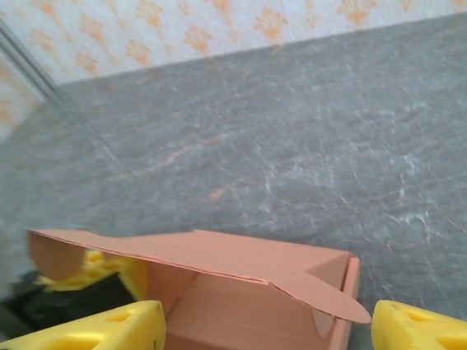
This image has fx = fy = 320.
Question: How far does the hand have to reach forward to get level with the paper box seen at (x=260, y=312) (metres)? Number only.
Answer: 0.121

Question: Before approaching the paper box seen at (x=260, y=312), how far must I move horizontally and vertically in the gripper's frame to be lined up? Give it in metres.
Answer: left 0.005 / down 0.124

